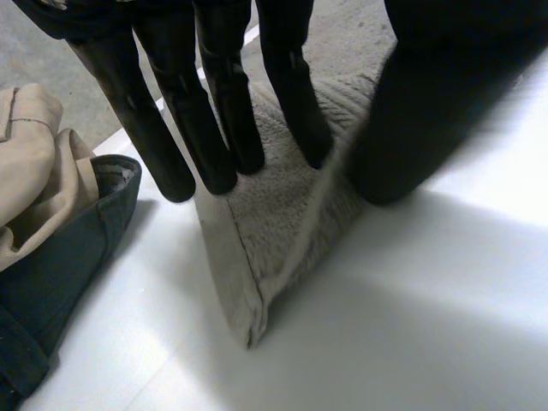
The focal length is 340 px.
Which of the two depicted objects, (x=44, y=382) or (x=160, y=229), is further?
(x=160, y=229)

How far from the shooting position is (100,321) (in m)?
0.153

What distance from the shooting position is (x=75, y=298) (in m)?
0.166

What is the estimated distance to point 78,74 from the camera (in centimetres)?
54.8

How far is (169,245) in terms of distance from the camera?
179 millimetres

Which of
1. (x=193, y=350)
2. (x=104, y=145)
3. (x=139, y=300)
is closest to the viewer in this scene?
(x=193, y=350)

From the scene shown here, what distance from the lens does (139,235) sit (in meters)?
0.198

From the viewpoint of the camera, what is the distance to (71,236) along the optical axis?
0.536 ft

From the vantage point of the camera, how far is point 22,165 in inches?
6.36

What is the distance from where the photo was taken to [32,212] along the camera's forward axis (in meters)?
0.157

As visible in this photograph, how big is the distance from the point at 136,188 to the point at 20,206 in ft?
0.213

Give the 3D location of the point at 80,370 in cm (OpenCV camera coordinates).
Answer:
(-8.0, 6.6, 13.6)

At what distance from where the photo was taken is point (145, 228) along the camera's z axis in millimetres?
201

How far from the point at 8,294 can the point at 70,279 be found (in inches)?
1.02

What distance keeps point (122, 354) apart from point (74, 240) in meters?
0.066

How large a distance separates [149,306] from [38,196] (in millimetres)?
80

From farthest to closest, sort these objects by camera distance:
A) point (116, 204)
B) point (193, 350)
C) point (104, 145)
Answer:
point (104, 145) → point (116, 204) → point (193, 350)

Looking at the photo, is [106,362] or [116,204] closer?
[106,362]

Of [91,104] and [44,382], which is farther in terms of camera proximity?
[91,104]

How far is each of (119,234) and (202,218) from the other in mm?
56

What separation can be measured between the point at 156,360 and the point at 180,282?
0.036 m

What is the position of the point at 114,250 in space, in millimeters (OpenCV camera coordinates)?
(-91, 24, 191)

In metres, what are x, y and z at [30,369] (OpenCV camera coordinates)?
(-0.102, 0.067, 0.139)
